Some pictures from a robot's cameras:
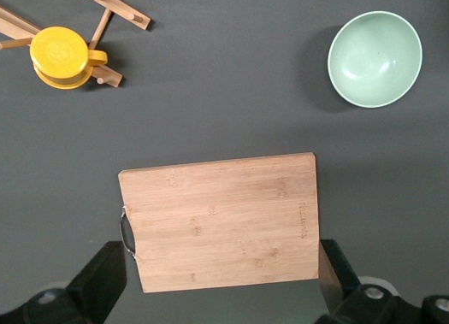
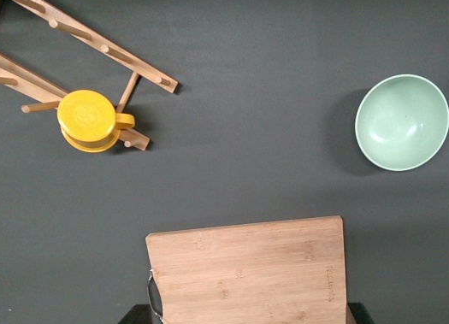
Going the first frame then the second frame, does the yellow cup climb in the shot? no
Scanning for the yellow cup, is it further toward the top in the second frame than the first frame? no
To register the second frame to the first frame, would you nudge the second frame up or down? up
